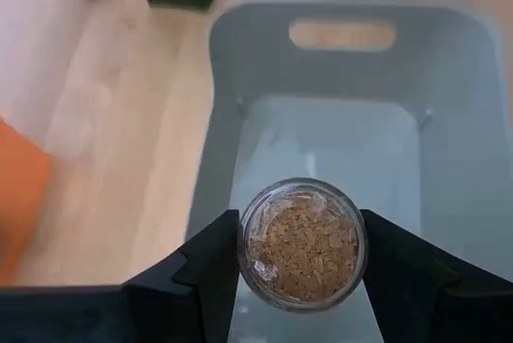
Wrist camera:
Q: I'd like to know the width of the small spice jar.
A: ~1.4 in.
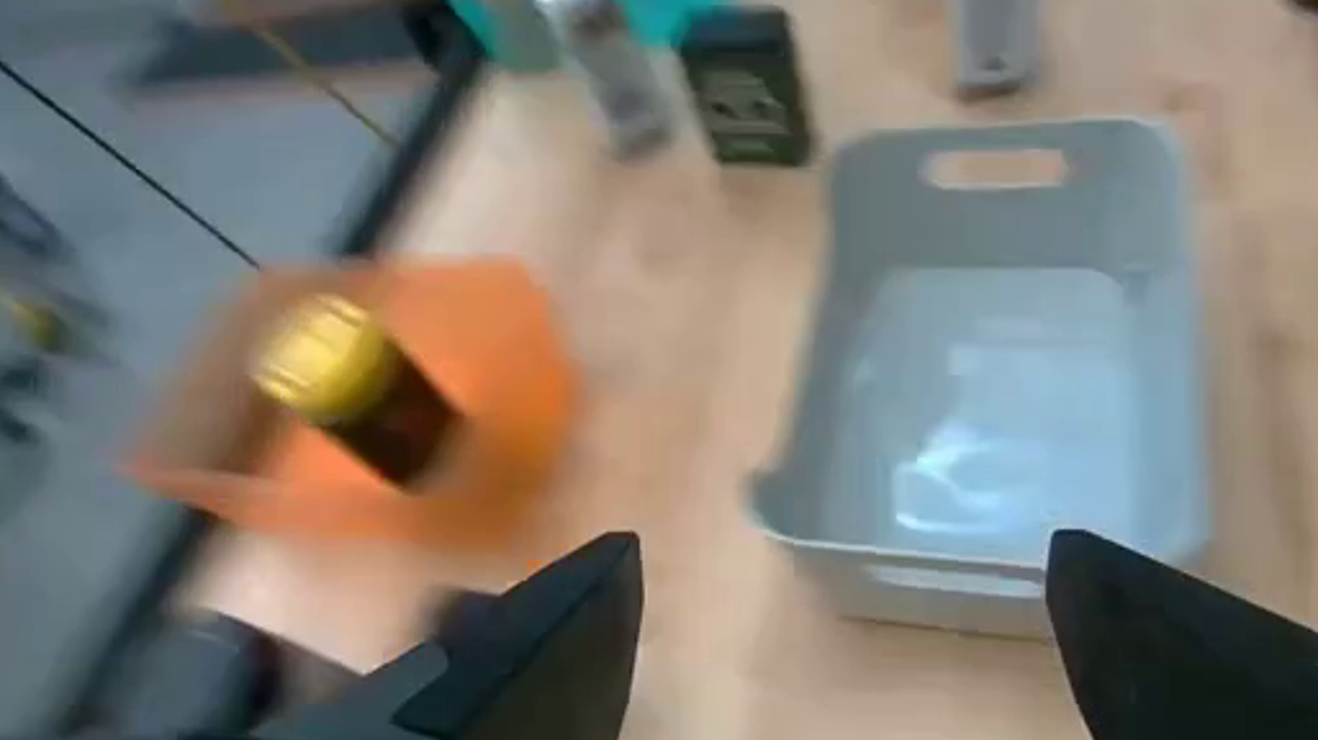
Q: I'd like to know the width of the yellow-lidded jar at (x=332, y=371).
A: ~1.7 in.
